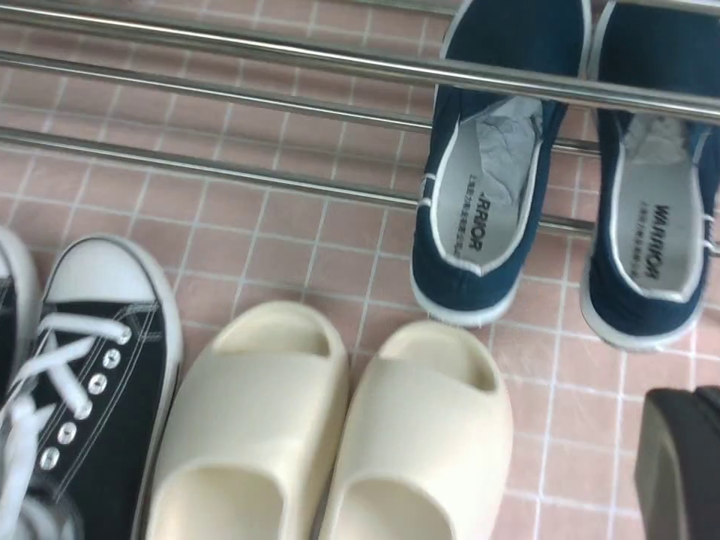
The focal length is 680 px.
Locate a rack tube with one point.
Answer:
(300, 58)

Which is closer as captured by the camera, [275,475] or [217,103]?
[275,475]

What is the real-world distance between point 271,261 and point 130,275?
0.100m

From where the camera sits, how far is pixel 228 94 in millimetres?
571

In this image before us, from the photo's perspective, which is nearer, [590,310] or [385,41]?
[590,310]

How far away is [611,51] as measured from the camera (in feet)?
1.393

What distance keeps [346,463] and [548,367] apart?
0.553ft

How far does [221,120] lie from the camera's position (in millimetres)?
580

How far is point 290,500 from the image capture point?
0.396m

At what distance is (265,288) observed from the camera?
526 mm

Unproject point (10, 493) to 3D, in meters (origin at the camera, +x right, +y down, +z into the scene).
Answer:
(-0.203, 0.130, 0.414)

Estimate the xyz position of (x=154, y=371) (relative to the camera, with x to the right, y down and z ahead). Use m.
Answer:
(-0.140, 0.070, 0.478)

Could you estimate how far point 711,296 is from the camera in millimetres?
484

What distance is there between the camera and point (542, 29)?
42.0 cm

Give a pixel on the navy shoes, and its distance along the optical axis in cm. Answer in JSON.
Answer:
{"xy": [487, 202], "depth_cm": 39.6}

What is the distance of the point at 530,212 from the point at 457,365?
5.29 inches

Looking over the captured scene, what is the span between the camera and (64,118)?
595 mm

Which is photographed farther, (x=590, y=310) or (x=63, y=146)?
(x=63, y=146)

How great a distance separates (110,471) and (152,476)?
0.028 m
